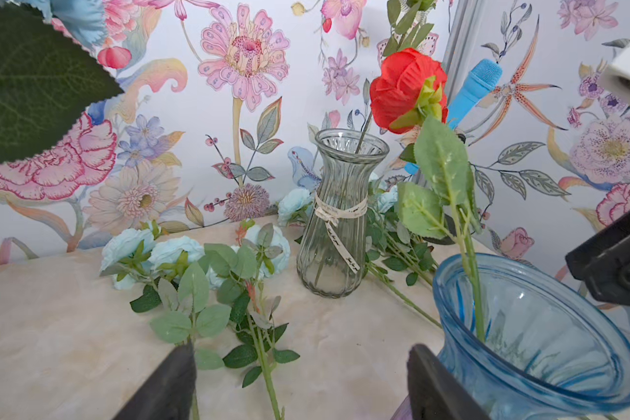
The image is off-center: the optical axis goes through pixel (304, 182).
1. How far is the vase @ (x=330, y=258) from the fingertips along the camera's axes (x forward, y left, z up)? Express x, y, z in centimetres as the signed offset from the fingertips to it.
[35.4, -3.9, -5.1]
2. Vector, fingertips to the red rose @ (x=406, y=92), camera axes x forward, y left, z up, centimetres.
[18.8, -8.9, 11.9]
